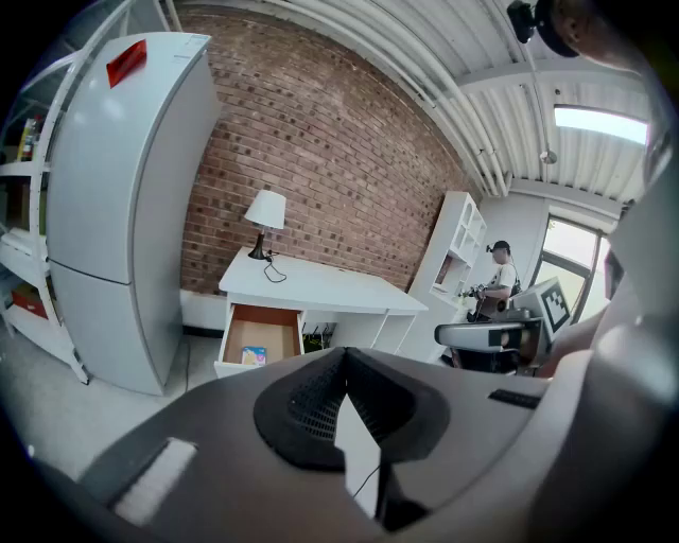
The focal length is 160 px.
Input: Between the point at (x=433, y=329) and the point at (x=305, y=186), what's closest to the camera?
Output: The point at (x=305, y=186).
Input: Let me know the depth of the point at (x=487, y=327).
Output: 5.4 inches.
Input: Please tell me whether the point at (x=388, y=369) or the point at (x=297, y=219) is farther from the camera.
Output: The point at (x=297, y=219) is deeper.
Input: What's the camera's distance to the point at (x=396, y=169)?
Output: Its depth is about 49.8 inches.
